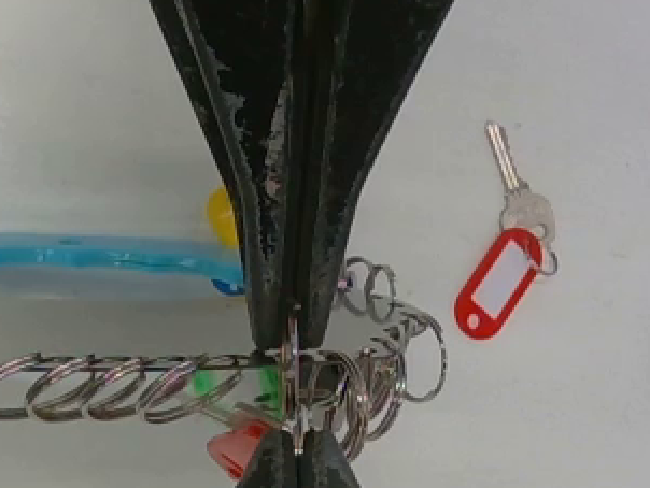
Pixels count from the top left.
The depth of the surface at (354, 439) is 6.5 in.
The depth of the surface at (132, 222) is 10.6 in.
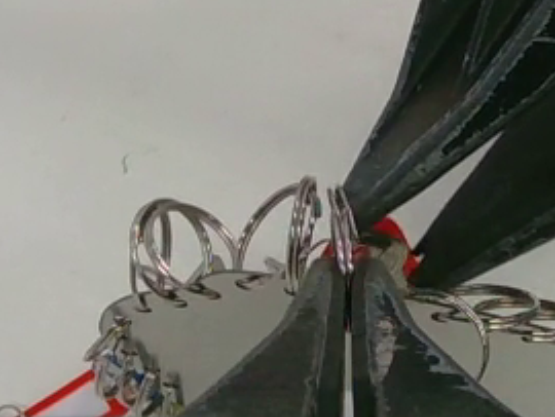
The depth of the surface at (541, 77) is 4.8 in.
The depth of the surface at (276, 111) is 13.7 in.
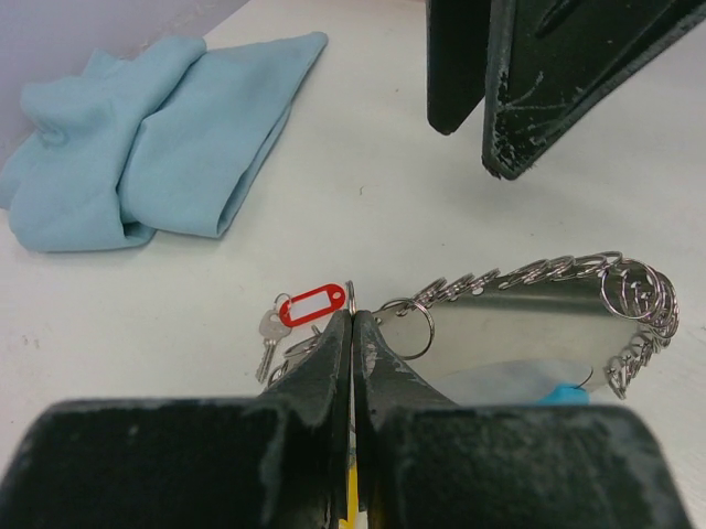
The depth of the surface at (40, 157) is 17.4 in.
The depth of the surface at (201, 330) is 12.5 in.
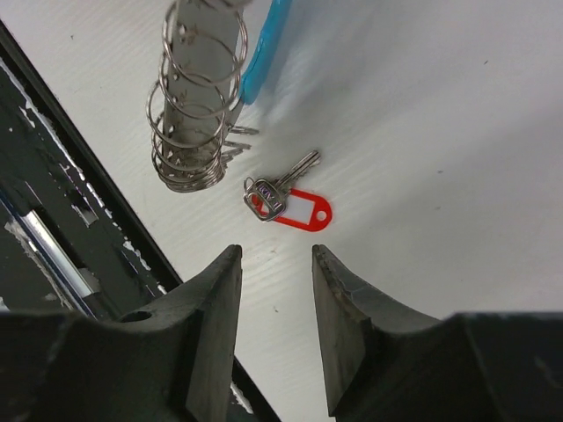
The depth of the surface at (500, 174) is 7.3 in.
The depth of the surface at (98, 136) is 8.5 in.
